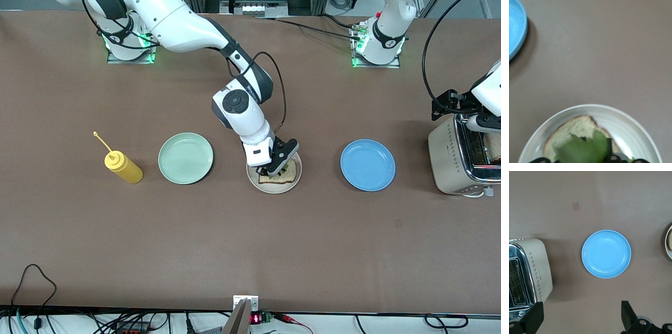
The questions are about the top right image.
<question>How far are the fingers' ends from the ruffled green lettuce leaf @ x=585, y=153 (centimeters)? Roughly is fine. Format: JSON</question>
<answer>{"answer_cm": 5}</answer>
